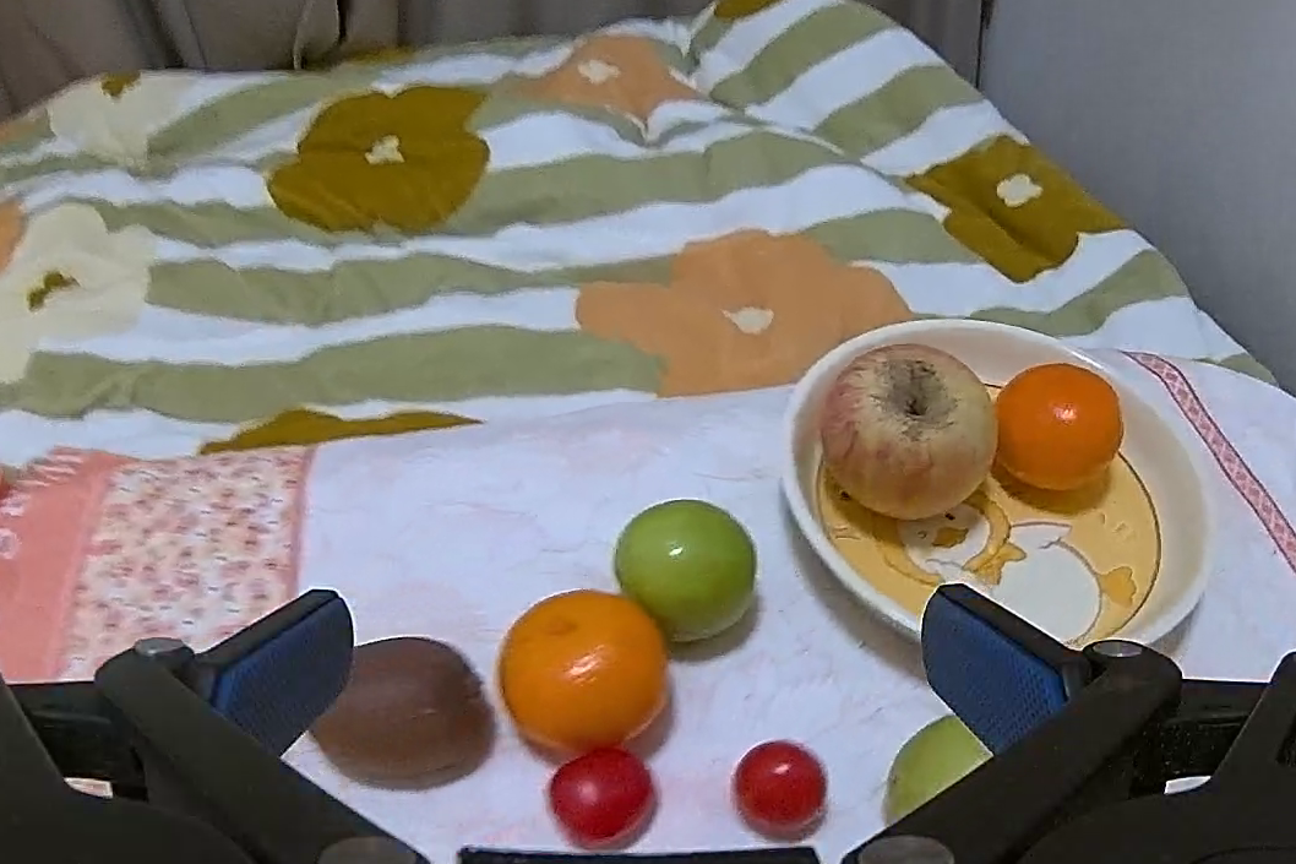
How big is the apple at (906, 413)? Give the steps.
Actual size ≈ 6.9 cm
Edge pixels: (901, 345), (915, 517)
Size in the image = √((915 − 901)² + (517 − 345)²) = 173 px
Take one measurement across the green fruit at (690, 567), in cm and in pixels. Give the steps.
Actual size ≈ 5.2 cm
Edge pixels: (638, 515), (740, 617)
Size in the image = √((740 − 638)² + (617 − 515)²) = 144 px
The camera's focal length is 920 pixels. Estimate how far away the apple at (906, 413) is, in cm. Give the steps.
Depth = focal length × actual size / size in the image = 920 × 6.9 / 173 = 36.7 cm
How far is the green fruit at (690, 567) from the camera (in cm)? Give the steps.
Depth = focal length × actual size / size in the image = 920 × 5.2 / 144 = 33.2 cm
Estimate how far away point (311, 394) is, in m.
0.723
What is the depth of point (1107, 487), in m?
0.386
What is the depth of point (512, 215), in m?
0.882
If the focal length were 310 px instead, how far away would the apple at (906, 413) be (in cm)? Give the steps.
Depth = focal length × actual size / size in the image = 310 × 6.9 / 173 = 12.4 cm
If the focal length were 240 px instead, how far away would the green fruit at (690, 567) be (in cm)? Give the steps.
Depth = focal length × actual size / size in the image = 240 × 5.2 / 144 = 8.7 cm
